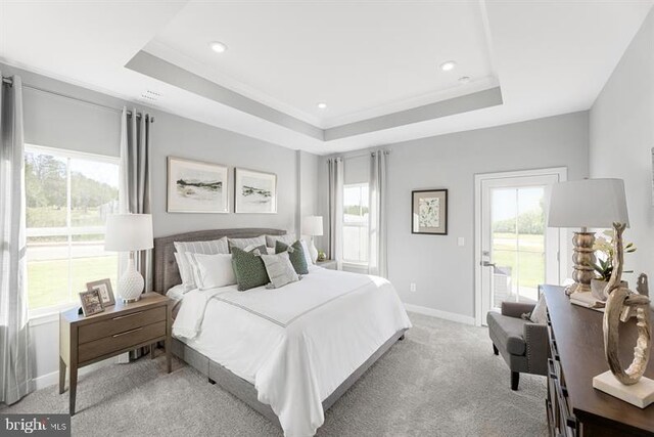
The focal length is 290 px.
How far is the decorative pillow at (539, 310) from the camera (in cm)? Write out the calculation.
Endpoints: (540, 293), (540, 324)
Real size ~ 25.4 cm
Apparent size = 324 - 293 = 31 px
Depth = focal length * real size / apparent size = 290 * 25.4 / 31 = 237.6 cm
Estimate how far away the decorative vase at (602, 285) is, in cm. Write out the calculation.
Endpoints: (590, 284), (627, 286)
Real size ~ 20.7 cm
Apparent size = sqrt((627 - 590)**2 + (286 - 284)**2) = 37 px
Depth = focal length * real size / apparent size = 290 * 20.7 / 37 = 162.2 cm
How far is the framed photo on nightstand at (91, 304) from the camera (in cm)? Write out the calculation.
Endpoints: (87, 290), (94, 315)
Real size ~ 20.6 cm
Apparent size = sqrt((94 - 87)**2 + (315 - 290)**2) = 26 px
Depth = focal length * real size / apparent size = 290 * 20.6 / 26 = 229.8 cm
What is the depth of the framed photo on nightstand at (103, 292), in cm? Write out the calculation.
Endpoints: (99, 279), (105, 307)
Real size ~ 24.9 cm
Apparent size = sqrt((105 - 99)**2 + (307 - 279)**2) = 29 px
Depth = focal length * real size / apparent size = 290 * 24.9 / 29 = 249.0 cm
